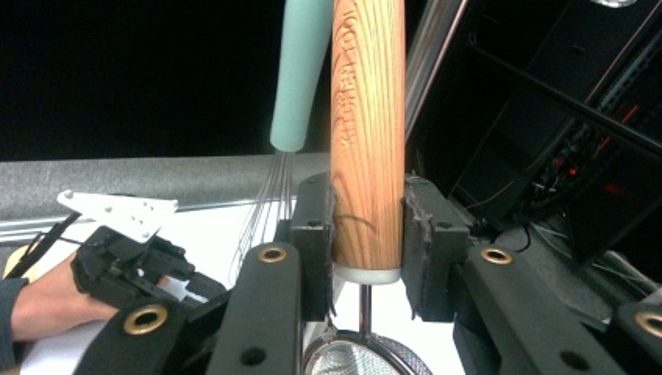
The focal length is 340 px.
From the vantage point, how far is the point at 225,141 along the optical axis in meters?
1.395

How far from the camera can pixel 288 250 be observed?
7.2 cm

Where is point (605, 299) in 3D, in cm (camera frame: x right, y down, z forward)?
(123.0, 50.3, 151.0)

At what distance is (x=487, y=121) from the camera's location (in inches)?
48.71

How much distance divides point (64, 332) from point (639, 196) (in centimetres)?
177.0

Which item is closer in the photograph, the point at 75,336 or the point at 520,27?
the point at 75,336

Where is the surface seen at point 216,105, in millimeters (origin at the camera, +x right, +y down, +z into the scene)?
(-429, -307, 1274)

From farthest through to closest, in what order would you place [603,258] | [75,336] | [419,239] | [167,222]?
[603,258] > [167,222] > [75,336] > [419,239]

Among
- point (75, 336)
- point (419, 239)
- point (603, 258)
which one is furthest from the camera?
point (603, 258)

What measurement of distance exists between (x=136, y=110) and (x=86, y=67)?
0.188 metres

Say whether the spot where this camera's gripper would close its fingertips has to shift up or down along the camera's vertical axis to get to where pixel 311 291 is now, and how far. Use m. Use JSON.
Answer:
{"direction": "down", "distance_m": 0.017}

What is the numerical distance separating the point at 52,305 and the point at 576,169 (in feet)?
6.919

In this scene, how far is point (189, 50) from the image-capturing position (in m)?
1.098

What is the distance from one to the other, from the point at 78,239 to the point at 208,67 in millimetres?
873

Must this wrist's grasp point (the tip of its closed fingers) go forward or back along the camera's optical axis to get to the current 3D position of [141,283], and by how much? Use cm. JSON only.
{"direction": "forward", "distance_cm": 20.1}

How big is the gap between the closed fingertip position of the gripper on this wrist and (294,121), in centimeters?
9.9

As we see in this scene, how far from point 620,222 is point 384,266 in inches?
65.86

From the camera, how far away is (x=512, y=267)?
0.218 feet

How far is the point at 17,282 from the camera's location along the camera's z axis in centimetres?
32.2

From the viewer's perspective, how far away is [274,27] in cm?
116.5

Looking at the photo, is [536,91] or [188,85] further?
[188,85]

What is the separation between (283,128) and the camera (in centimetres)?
19.9

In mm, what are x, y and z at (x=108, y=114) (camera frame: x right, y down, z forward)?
(-748, -243, 1135)

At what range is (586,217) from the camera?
161.5 cm

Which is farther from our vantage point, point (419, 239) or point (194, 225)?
point (194, 225)

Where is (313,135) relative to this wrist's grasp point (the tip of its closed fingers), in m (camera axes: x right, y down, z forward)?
(-0.090, -0.248, 1.474)

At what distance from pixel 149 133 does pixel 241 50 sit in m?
0.456
